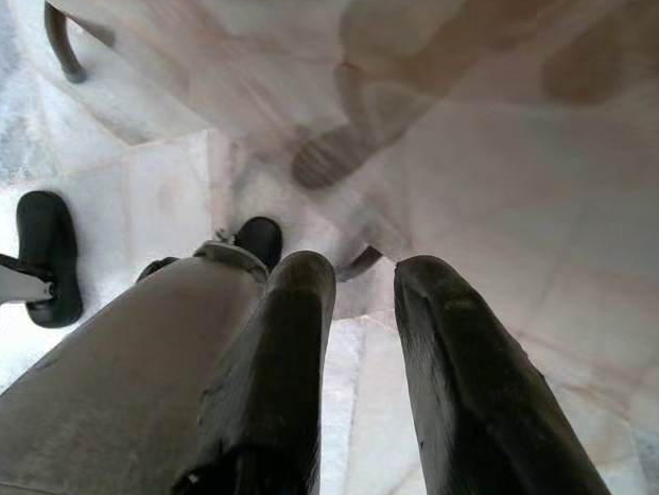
Answer this for the image: the surface at (644, 461) closer to the camera than the surface at (412, 373)? -> nope
How far does the surface at (644, 461) sit from the surface at (290, 354)? -> 0.972 metres
In this picture, how far from the camera is the surface at (16, 295)? -> 0.566 metres
